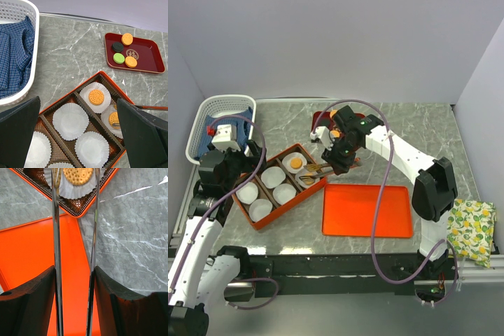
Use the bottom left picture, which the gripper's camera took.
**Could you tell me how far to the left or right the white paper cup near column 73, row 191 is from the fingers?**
6 millimetres to the left

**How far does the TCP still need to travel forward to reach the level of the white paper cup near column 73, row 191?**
135 millimetres

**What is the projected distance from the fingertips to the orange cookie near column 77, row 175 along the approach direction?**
145 millimetres

